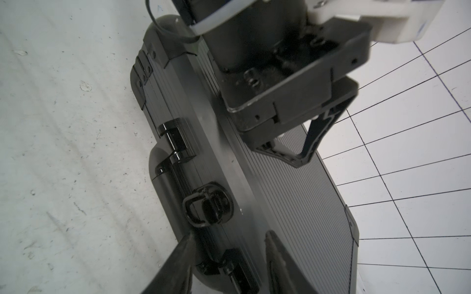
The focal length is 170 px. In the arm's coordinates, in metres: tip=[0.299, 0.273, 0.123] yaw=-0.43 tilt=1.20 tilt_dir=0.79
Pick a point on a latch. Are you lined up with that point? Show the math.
Latch: pixel (209, 206)
Where the gripper would land if lowered straight down: (157, 250)
Offset right in the image ≈ 0.004 m
Offset up in the image ≈ 0.025 m
Image right, in the arm's axes = (cos(yaw), sin(yaw)) = (cos(-0.43), sin(-0.43)) = (0.909, -0.417)
Image up, in the arm's axes = (-sin(yaw), cos(yaw)) = (0.417, 0.909)
Move = offset right × image right + offset up × image up = 0.004 × (0.909, -0.417) + 0.025 × (0.417, 0.909) = (0.014, 0.021) m
New position = tip + move = (0.299, 0.273) + (0.014, 0.021) = (0.313, 0.294) m
Length of the move = √(0.014² + 0.021²) = 0.025 m
Lined up (within 0.02 m)? 0.025 ≥ 0.02, so no
